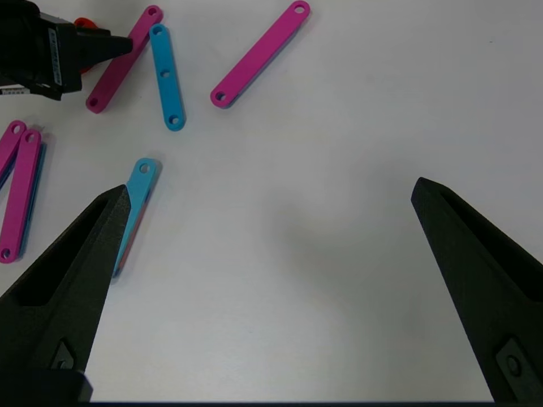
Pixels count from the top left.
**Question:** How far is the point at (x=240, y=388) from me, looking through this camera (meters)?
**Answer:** 0.281

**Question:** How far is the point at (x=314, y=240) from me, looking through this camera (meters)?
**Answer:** 0.307

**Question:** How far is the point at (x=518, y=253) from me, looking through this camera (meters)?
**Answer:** 0.088

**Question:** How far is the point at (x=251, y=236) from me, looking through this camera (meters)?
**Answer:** 0.311

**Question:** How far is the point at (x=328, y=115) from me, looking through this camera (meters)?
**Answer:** 0.335

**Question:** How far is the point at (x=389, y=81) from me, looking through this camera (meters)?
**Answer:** 0.340

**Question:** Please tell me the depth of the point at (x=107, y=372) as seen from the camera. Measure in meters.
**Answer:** 0.290

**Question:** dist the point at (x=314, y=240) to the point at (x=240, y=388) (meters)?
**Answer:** 0.130

